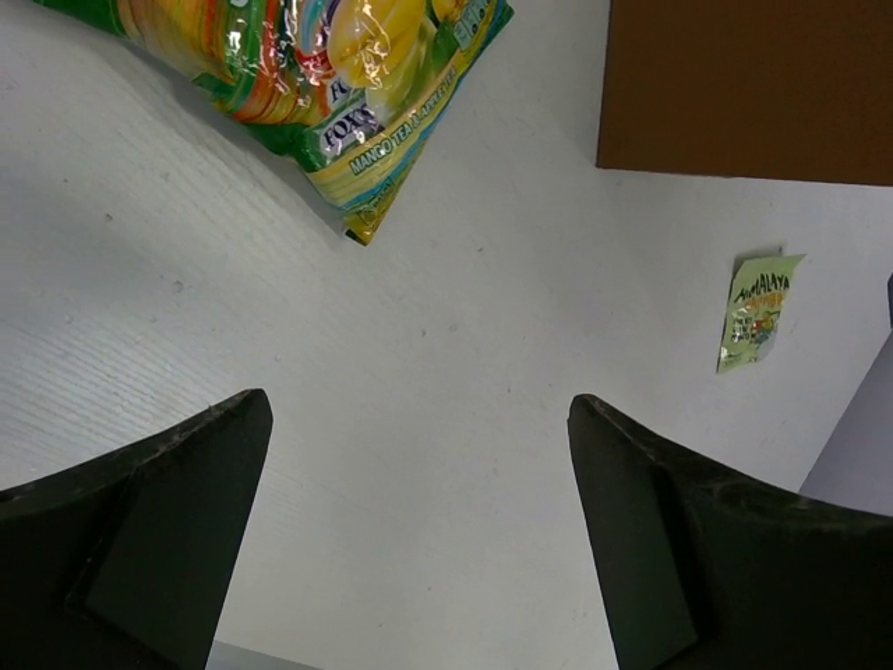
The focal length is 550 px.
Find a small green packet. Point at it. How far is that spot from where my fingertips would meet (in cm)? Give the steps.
Where the fingertips would meet: pixel (416, 402), depth: about 14.9 cm
Small green packet: pixel (761, 285), depth: about 48.6 cm
Ahead = object depth - fingertip depth = 48.6 - 14.9 = 33.7 cm
Right of the fingertips: about 29.6 cm
Down from the fingertips: about -6.6 cm
Distance = sqrt(ahead^2 + right^2 + down^2) = sqrt(33.7^2 + 29.6^2 + (-6.6)^2) = 45.3 cm
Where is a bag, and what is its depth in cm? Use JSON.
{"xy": [342, 84], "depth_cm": 20.3}
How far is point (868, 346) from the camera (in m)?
0.73
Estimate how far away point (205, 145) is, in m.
0.21
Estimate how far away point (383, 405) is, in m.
0.29
